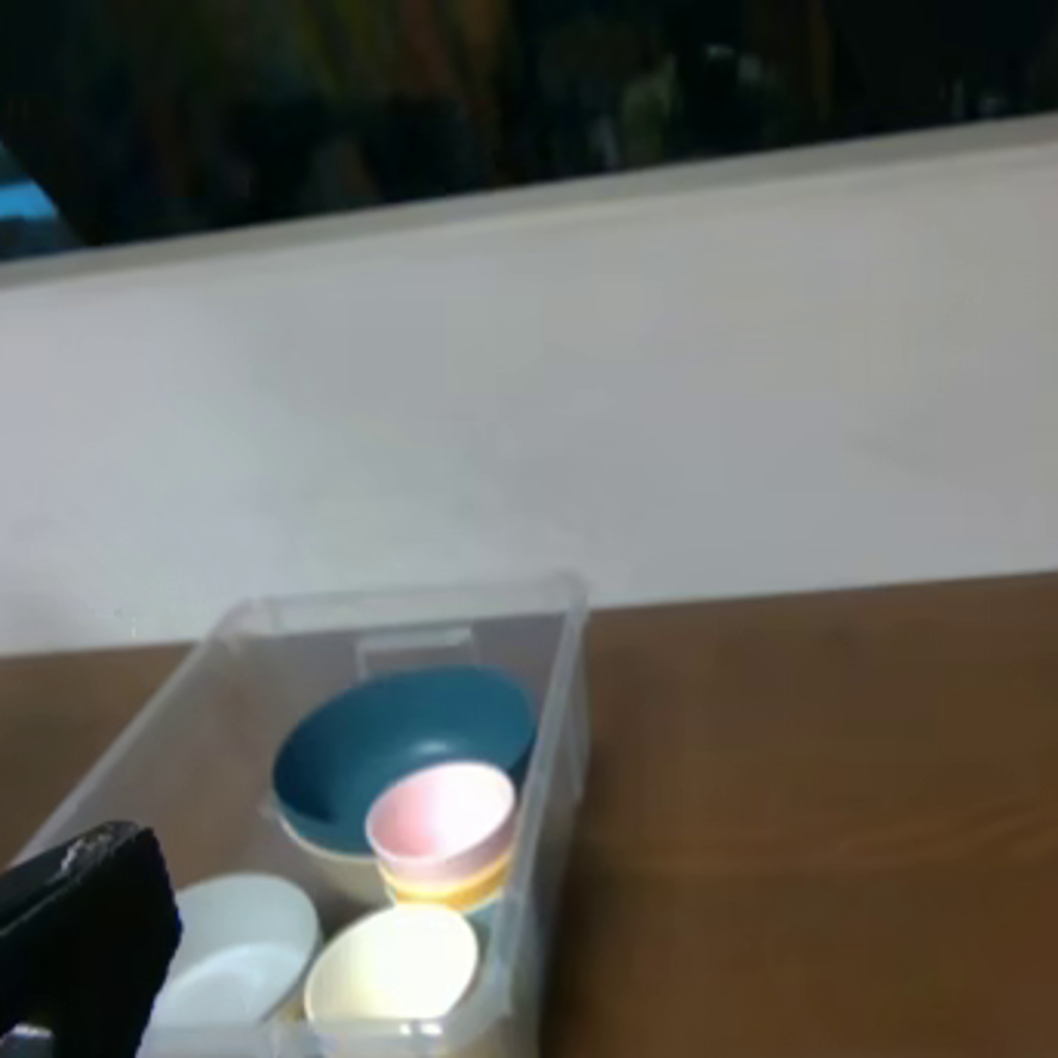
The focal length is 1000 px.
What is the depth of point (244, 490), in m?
0.939
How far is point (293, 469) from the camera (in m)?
0.924
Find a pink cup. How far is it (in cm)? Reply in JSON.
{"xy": [441, 813], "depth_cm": 54.1}
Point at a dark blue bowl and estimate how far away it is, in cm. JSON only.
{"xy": [419, 718], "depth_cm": 69.9}
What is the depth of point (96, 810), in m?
0.563
